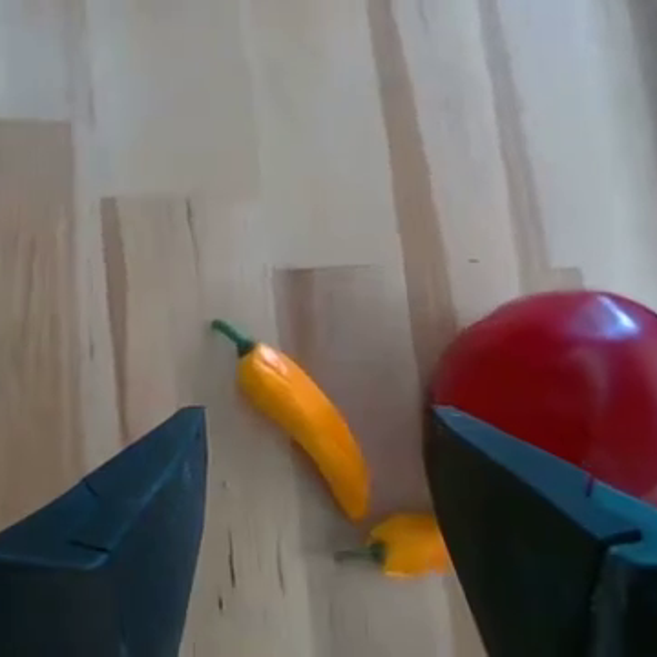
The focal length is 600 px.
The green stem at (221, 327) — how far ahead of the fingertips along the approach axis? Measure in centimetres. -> 5.9
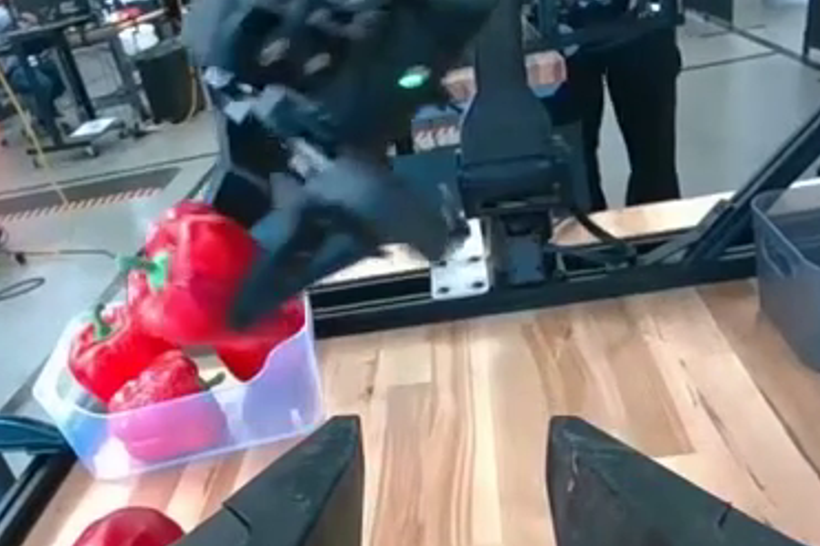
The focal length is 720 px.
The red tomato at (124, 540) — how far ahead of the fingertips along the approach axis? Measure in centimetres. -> 22.0
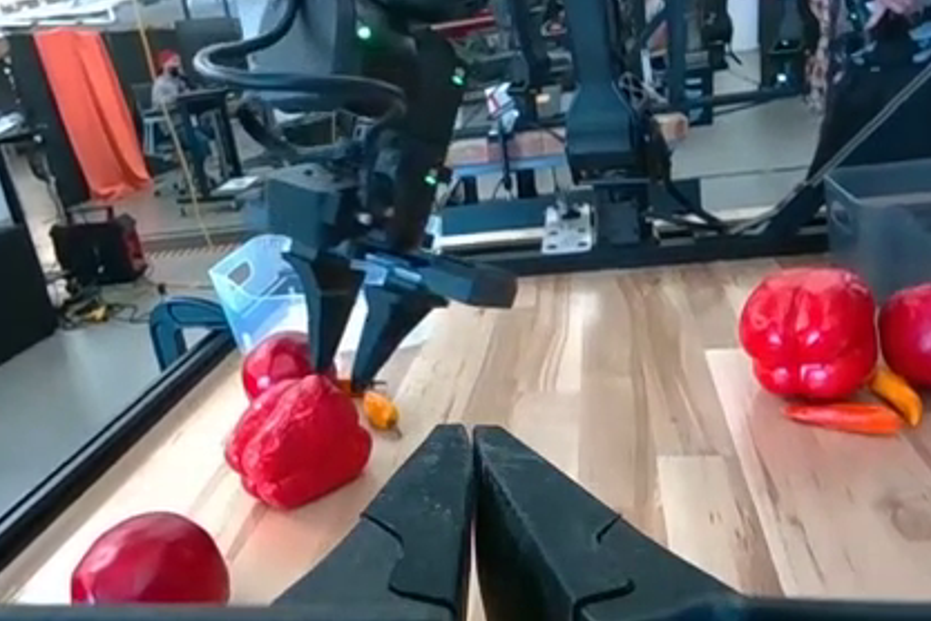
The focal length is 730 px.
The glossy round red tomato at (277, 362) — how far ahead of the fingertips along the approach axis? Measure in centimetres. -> 36.8
